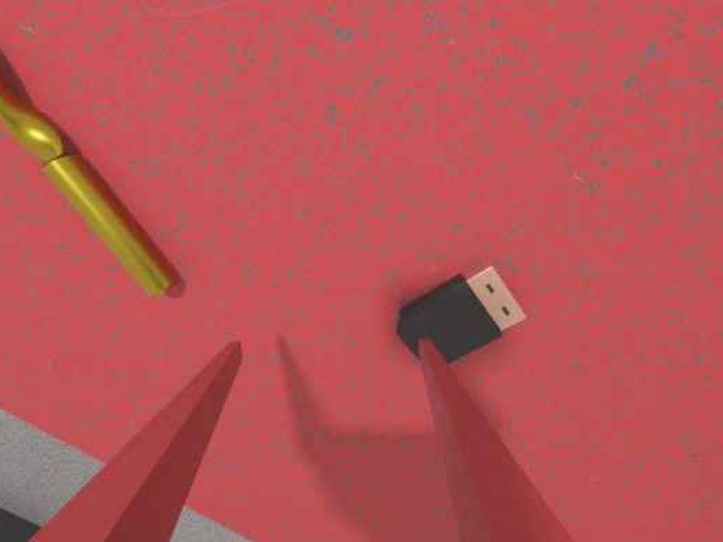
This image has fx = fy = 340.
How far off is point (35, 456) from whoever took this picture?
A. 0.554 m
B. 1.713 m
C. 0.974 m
B
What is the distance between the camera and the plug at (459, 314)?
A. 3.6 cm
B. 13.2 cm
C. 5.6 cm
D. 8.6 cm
B
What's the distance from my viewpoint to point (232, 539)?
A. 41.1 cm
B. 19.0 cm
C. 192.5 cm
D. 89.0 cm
C
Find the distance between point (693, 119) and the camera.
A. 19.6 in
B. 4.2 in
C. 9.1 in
B
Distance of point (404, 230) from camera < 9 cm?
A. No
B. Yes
A
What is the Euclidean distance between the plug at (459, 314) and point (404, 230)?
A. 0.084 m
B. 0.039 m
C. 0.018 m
B
